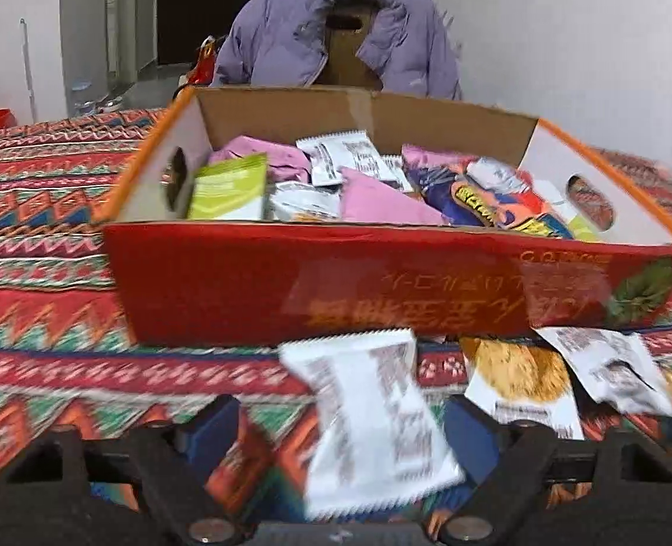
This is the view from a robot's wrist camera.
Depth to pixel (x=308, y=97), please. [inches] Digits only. 13.9
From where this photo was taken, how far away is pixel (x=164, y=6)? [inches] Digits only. 144.1
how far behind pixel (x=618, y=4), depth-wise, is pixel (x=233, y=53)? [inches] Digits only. 11.4
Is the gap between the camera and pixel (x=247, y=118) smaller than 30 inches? yes
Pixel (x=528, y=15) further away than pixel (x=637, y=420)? yes
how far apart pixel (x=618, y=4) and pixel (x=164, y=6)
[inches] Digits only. 170.5
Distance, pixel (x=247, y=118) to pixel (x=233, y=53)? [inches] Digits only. 32.9
